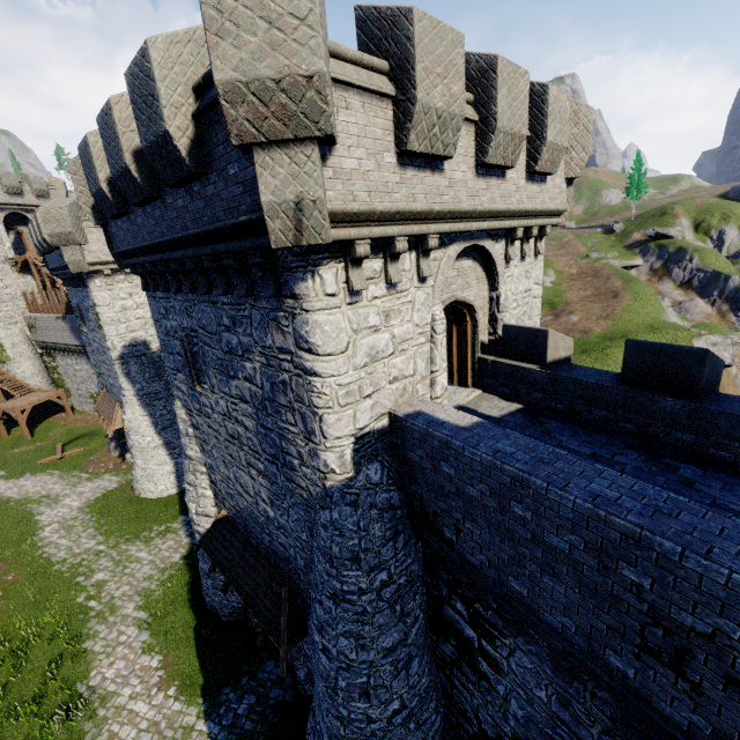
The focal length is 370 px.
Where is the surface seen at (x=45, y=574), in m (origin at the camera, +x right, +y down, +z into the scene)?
(-16.01, 10.07, 18.27)

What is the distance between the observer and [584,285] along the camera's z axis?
45875 millimetres

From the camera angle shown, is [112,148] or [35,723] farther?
[35,723]

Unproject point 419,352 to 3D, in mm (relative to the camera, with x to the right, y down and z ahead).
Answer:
(1111, -405, 8367)

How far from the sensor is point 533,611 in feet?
19.4

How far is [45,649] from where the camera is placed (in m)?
14.6

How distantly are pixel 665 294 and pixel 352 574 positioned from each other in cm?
5297

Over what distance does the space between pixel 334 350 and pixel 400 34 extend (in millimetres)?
4946

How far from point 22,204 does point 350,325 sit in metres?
47.6

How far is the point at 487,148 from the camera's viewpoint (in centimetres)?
759

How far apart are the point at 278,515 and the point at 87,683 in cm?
1106

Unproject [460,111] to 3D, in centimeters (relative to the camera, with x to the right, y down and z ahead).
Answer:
(158, -449, 642)

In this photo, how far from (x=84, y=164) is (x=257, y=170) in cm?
808

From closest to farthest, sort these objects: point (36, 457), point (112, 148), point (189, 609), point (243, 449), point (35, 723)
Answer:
point (112, 148)
point (243, 449)
point (35, 723)
point (189, 609)
point (36, 457)

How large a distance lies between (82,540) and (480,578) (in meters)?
23.1

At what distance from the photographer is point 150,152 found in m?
6.60

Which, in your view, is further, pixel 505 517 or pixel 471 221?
pixel 471 221

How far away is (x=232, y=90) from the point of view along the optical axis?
14.8 feet

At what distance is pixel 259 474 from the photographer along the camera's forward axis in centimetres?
1002

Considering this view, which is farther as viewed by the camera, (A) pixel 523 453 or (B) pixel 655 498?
(A) pixel 523 453

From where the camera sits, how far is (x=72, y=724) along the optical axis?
1204 centimetres

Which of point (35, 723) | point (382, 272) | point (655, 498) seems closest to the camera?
point (655, 498)

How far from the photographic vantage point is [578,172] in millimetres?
11219
